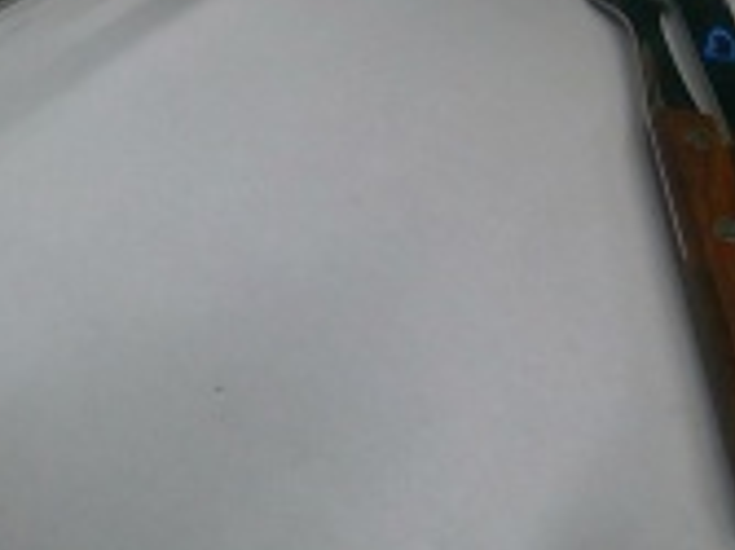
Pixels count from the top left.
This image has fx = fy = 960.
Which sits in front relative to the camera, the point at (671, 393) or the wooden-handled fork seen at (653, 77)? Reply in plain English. The point at (671, 393) is closer.
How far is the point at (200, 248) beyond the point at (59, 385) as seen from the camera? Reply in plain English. I'd say 1 inch.
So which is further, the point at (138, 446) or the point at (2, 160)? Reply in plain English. My answer is the point at (2, 160).
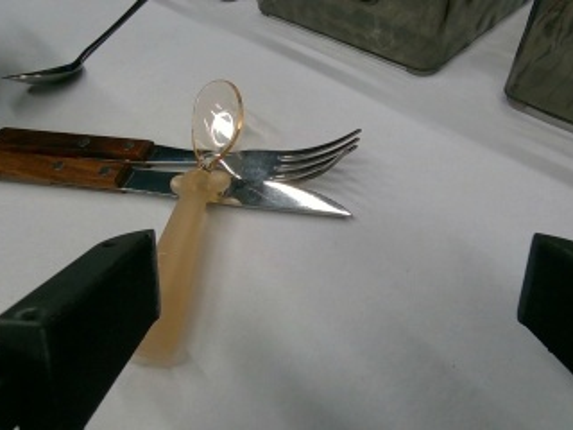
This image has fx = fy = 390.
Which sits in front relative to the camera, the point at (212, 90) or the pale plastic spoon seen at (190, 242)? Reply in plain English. The pale plastic spoon seen at (190, 242) is closer.
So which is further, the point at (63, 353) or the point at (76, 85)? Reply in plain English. My answer is the point at (76, 85).
